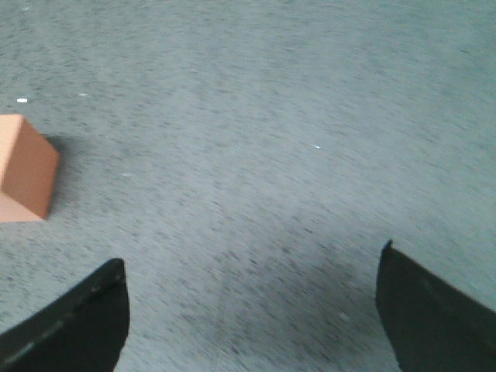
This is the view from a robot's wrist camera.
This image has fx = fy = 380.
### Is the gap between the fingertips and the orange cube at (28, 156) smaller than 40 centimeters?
Yes

